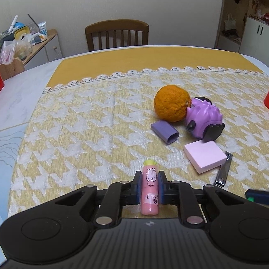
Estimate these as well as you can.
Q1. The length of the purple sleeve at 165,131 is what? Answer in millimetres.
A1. 38 millimetres.

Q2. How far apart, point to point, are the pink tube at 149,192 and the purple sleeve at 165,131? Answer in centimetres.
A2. 9.5 centimetres.

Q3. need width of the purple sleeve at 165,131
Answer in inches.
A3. 0.9 inches.

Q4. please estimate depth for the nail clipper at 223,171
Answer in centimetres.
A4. 17.2 centimetres.

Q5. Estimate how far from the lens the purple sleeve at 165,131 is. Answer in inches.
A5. 7.9 inches.

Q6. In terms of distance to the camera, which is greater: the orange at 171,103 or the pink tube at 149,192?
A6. The orange.

